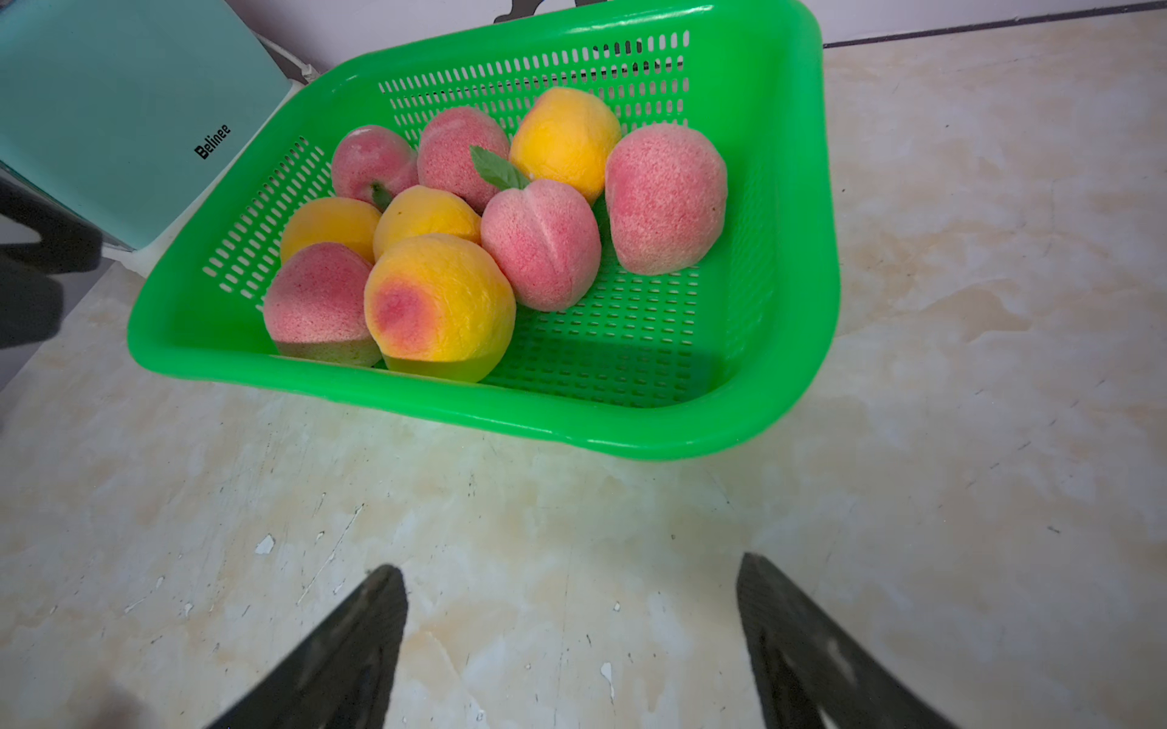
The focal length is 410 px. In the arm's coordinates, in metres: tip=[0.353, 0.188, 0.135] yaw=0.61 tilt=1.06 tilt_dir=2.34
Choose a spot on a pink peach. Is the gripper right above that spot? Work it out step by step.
Pink peach: at (541, 231)
Spot straight below the gripper: (640, 613)
Gap right in the image ≈ -0.032 m
Gap up in the image ≈ 0.167 m
Image right, in the arm's axes = (cos(yaw), sin(yaw)) = (cos(0.61), sin(0.61)) = (0.820, 0.573)
Image up, in the arm's axes = (-sin(yaw), cos(yaw)) = (-0.573, 0.820)
Move = gap right × image right + gap up × image up = -0.032 × (0.820, 0.573) + 0.167 × (-0.573, 0.820) = (-0.122, 0.119) m
Goal = tip + move = (0.353, 0.188) + (-0.122, 0.119) = (0.231, 0.307) m
Length of the move = √((-0.122)² + 0.119²) = 0.170 m
Lined up (within 0.02 m)? 0.170 ≥ 0.02, so no
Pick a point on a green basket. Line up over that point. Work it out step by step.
Green basket: at (678, 360)
Spot straight below the gripper: (640, 613)
Gap right in the image ≈ 0.033 m
Gap up in the image ≈ 0.121 m
Image right, in the arm's axes = (cos(yaw), sin(yaw)) = (cos(0.61), sin(0.61)) = (0.820, 0.573)
Image up, in the arm's axes = (-sin(yaw), cos(yaw)) = (-0.573, 0.820)
Move = gap right × image right + gap up × image up = 0.033 × (0.820, 0.573) + 0.121 × (-0.573, 0.820) = (-0.042, 0.118) m
Goal = tip + move = (0.353, 0.188) + (-0.042, 0.118) = (0.311, 0.306) m
Length of the move = √((-0.042)² + 0.118²) = 0.125 m
Lined up already (within 0.02 m)? 0.125 ≥ 0.02, so no
